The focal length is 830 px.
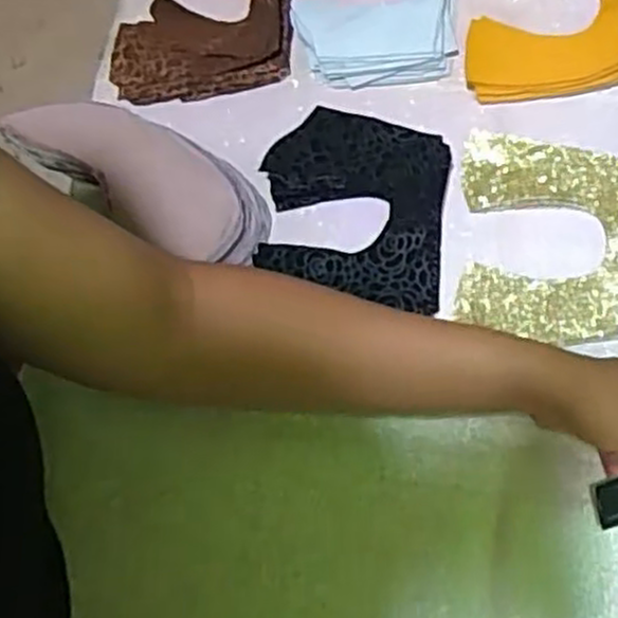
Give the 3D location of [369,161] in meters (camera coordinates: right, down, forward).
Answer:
(0.044, -0.106, 0.589)

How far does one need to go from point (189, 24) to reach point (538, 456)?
1.383 ft

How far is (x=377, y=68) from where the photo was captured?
619 mm

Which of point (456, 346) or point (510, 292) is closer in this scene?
point (456, 346)

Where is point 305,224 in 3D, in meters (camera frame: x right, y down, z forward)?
(-0.001, -0.063, 0.621)

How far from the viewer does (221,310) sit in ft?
1.375

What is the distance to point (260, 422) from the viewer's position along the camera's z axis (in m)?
0.579

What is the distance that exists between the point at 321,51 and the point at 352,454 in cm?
30.2

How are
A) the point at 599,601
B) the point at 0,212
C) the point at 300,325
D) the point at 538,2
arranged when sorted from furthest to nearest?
the point at 538,2, the point at 599,601, the point at 300,325, the point at 0,212

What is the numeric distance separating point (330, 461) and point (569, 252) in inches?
8.83

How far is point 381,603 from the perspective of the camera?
1.775ft

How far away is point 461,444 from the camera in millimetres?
550

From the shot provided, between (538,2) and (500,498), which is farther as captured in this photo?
(538,2)

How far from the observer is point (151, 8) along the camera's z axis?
2.200ft

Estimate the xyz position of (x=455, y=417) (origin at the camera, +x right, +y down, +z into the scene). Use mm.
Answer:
(99, 72, 557)

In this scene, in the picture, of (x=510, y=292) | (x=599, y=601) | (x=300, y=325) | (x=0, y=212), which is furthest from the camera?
(x=510, y=292)

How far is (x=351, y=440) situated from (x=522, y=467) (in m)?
0.114

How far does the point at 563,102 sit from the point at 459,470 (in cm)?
29.3

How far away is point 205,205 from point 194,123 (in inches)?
4.43

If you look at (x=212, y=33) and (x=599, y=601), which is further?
(x=212, y=33)

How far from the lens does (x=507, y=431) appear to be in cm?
54.5

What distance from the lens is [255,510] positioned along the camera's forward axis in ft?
1.873

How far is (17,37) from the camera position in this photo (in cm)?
161.5
